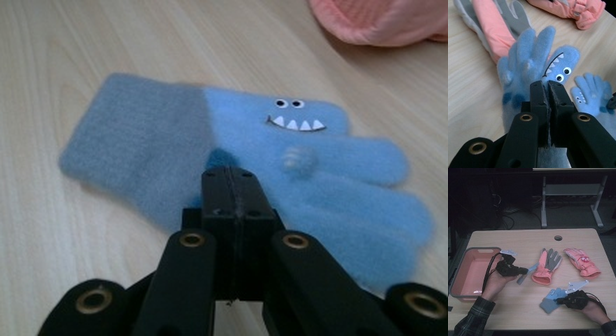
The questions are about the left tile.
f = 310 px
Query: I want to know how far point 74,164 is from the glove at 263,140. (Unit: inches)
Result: 3.3 inches.
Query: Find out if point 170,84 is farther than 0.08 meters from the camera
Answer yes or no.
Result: Yes.
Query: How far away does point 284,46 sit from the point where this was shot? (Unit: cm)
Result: 15.6 centimeters.
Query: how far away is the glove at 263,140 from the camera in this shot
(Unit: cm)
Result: 12.2 centimeters.
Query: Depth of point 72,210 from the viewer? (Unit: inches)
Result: 4.8 inches.
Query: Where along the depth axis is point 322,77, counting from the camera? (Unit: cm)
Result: 14.6 centimeters.
